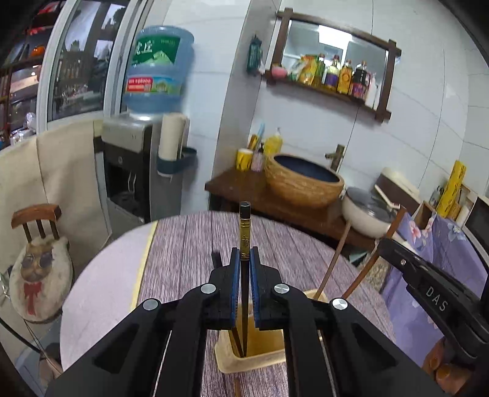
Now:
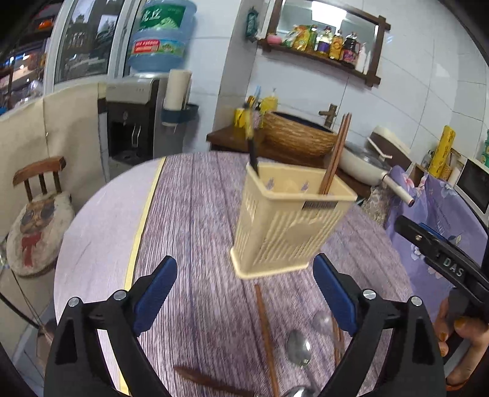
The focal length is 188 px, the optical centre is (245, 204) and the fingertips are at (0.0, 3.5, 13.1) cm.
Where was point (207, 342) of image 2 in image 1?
out of view
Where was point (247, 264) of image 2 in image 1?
[228, 360]
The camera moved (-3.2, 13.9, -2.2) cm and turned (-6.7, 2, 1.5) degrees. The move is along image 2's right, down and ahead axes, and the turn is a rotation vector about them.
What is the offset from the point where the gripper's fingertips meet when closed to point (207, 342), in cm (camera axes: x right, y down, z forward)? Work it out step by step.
In image 1: out of view, so can't triangulate
Depth by eye ≈ 17.8 cm
Right of the camera ≈ -4.5 cm
Down from the camera ≈ 16.6 cm
Offset = (right, down, depth) − fingertips = (-4.5, 16.6, 17.8) − (0.0, 3.5, 13.1) = (-4.5, 13.1, 4.7) cm
Is that point where the fingertips would close? no
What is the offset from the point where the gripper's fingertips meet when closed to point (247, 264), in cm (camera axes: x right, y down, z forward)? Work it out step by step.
In image 1: (228, 360)
Lens distortion: too large to triangulate
Depth by eye ≈ 24.9 cm
Right of the camera ≈ 0.3 cm
Down from the camera ≈ 8.3 cm
Offset = (right, down, depth) − fingertips = (0.3, 8.3, 24.9) − (0.0, 3.5, 13.1) = (0.3, 4.8, 11.8) cm
Is that point where the fingertips would close? no
